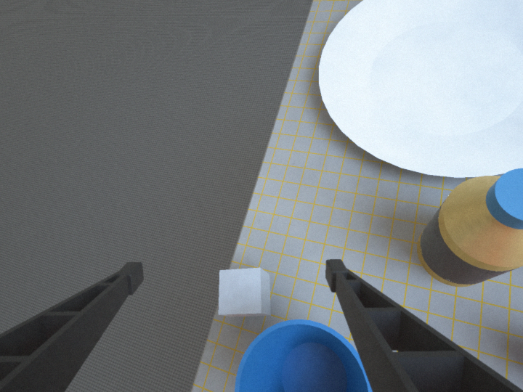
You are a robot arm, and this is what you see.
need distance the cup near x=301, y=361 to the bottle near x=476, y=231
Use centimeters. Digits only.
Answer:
17.5
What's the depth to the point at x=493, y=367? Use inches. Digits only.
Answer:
9.9
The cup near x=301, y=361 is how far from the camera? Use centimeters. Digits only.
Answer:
28.0
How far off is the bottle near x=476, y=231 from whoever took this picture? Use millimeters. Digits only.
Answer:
193
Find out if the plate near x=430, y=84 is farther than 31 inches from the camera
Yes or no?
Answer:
No
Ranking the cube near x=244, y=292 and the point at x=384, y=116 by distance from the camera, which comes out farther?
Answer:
point at x=384, y=116
